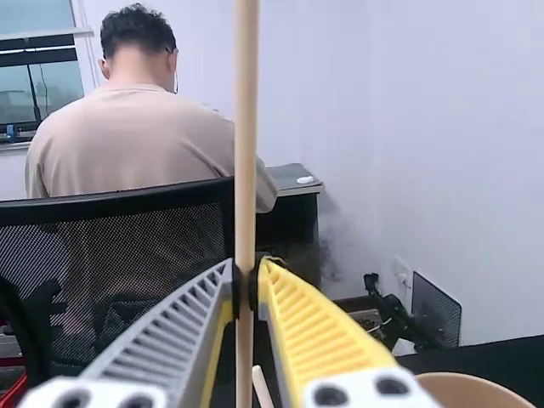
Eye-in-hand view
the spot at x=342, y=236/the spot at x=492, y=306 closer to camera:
The spot at x=492, y=306
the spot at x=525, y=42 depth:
0.774 metres
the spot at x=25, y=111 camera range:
2.018 metres
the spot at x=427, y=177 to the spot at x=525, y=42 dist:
0.437 metres
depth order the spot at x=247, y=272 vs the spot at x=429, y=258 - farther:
The spot at x=429, y=258
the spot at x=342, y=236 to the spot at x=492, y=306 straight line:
0.662 metres
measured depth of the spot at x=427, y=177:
1.128 metres
